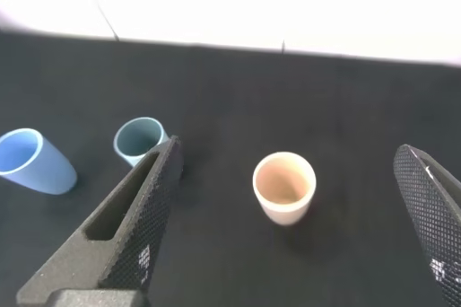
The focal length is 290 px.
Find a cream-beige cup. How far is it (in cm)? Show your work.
Position in the image: (284, 176)
Edges: (260, 162), (307, 208)
Apparent span = √((307 − 260)² + (208 − 162)²) = 66 px
Real span ≈ 8.4 cm
Distance from the camera = focal length × real span ÷ apparent span = 290 × 8.4 ÷ 66 = 36.9 cm
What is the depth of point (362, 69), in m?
0.58
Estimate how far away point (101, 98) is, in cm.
60.2
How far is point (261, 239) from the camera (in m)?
0.43
